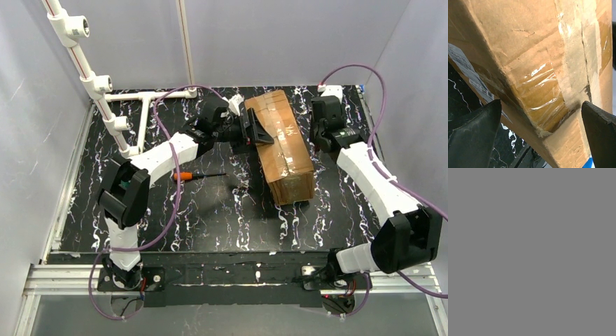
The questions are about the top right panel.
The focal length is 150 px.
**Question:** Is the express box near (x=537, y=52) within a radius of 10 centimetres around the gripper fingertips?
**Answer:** Yes

